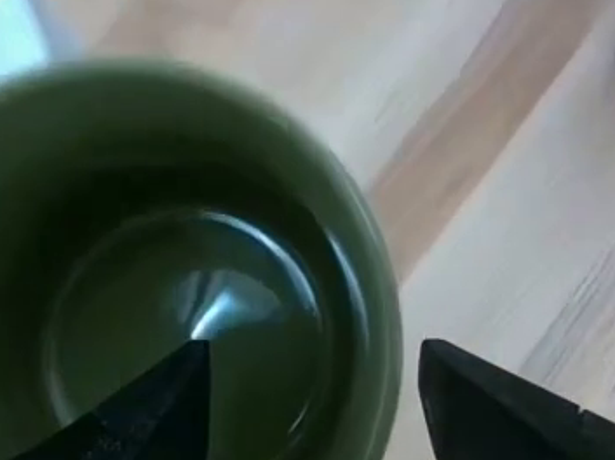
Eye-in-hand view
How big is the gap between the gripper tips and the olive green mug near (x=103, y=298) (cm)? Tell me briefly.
From the fingertips, the distance to the olive green mug near (x=103, y=298) comes to 6.7 cm.
